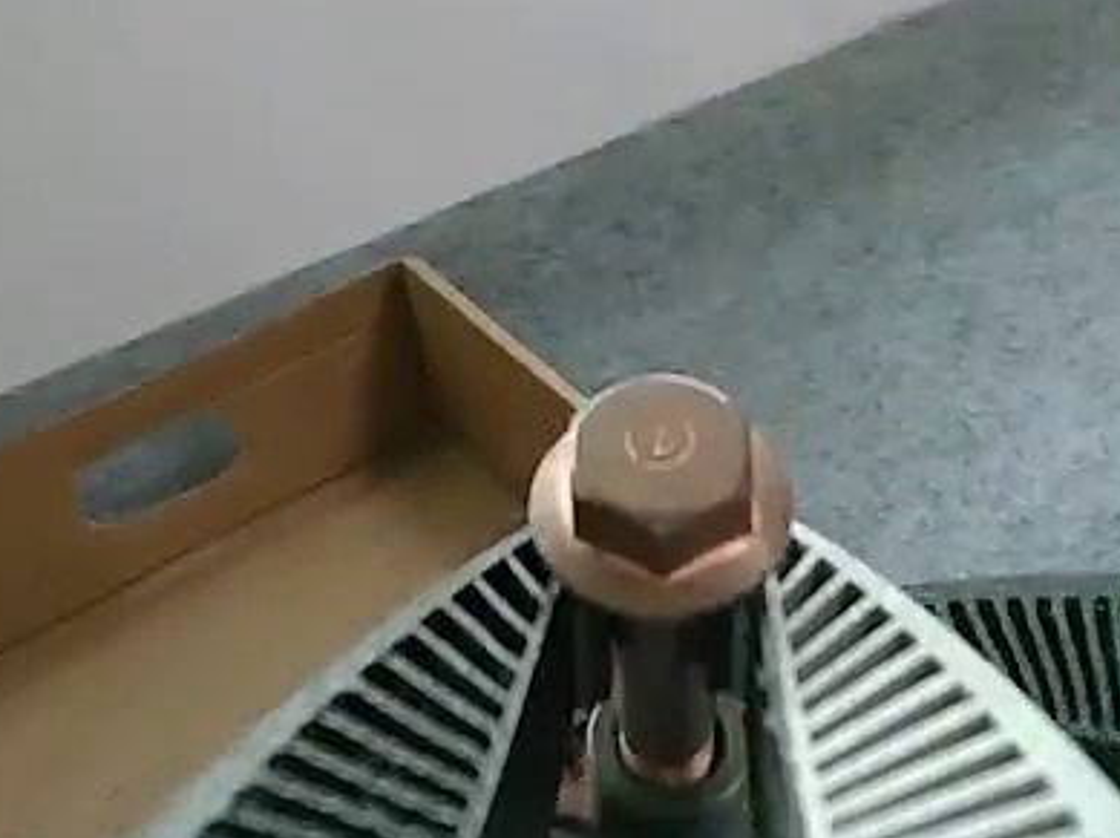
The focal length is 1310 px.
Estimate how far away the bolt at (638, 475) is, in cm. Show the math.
True size: about 1.4 cm
Edge pixels: (574, 475), (750, 475)
Size in pixels = 750 - 574 = 176 px
Depth = focal length * true size / size in pixels = 1310 * 1.4 / 176 = 10.4 cm
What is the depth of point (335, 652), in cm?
34.5
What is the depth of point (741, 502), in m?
0.105
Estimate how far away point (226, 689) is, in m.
0.336
